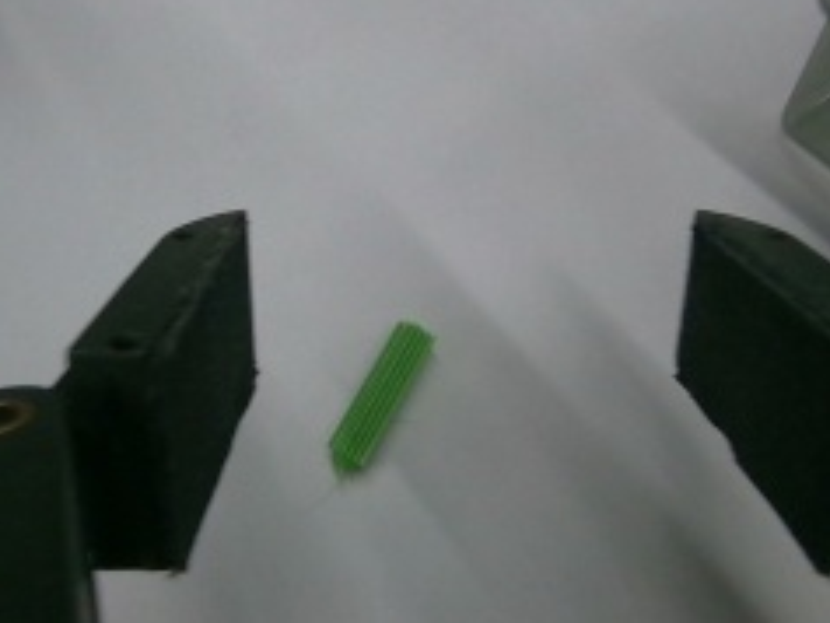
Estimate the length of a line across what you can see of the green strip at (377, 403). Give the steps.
Actual size ≈ 2.7 cm
Edge pixels: (338, 471), (423, 325)
Size in the image = √((423 - 338)² + (471 - 325)²) = 169 px
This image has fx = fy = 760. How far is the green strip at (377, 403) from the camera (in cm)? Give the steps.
Depth = focal length × actual size / size in the image = 760 × 2.7 / 169 = 12.1 cm
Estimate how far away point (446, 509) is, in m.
0.11
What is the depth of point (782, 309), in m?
0.08
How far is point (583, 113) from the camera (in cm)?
14.9
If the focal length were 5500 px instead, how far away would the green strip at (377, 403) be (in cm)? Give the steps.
Depth = focal length × actual size / size in the image = 5500 × 2.7 / 169 = 87.9 cm
